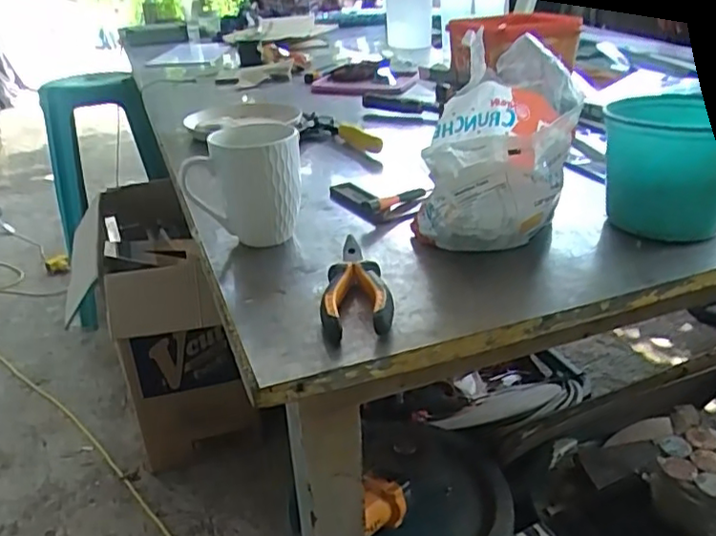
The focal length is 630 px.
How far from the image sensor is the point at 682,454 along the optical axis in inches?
20.09

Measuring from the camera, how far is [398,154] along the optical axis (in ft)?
2.743

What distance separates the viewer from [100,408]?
1.593 metres

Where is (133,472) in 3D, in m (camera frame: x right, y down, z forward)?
(-0.492, 0.448, 1.378)

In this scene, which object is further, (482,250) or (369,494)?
(369,494)

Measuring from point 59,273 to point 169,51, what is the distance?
88.8cm

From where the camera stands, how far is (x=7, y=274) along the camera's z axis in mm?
2244

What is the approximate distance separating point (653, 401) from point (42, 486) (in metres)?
1.222

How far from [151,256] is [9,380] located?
2.483 ft

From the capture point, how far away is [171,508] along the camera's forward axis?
1.288 metres

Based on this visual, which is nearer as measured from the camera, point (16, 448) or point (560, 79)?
point (560, 79)

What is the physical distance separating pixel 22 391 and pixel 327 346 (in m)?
1.487

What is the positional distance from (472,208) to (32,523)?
3.942 feet

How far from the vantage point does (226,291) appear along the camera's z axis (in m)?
0.541

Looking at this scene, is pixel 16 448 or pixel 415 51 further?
pixel 415 51

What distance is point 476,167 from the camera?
1.669 ft

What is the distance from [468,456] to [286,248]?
1.596 ft

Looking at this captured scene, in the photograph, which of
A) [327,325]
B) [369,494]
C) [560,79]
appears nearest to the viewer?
[327,325]

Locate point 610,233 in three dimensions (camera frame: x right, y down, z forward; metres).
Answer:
(0.243, -0.034, 0.607)

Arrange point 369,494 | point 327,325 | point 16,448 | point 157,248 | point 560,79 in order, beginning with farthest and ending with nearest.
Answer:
point 16,448
point 157,248
point 369,494
point 560,79
point 327,325

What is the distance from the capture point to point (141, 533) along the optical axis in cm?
123.3

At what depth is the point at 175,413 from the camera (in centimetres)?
134.4

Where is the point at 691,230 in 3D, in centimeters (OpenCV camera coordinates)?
(30.1, -3.4, 56.8)
